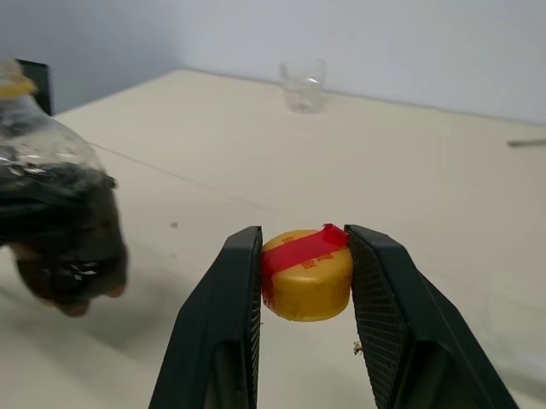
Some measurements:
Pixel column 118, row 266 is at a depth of 203 mm.
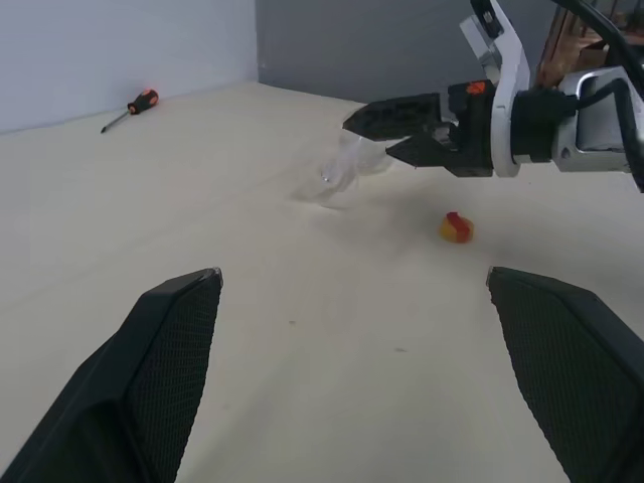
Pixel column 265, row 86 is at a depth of 875 mm.
